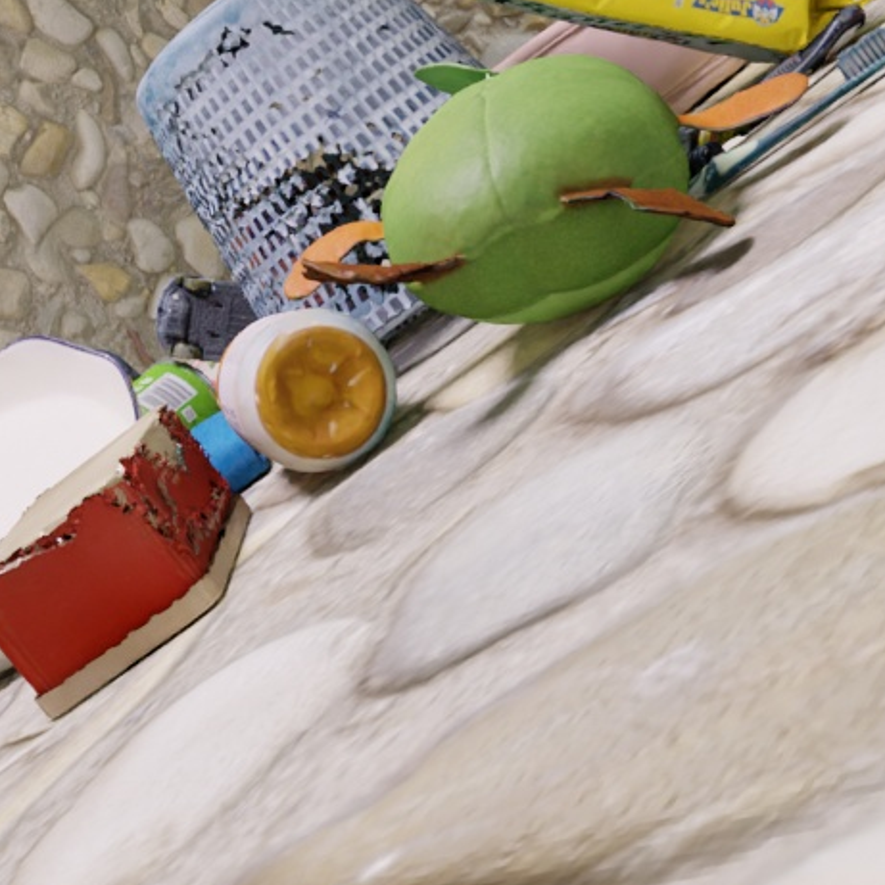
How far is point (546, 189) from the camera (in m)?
0.66
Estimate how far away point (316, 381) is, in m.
0.76
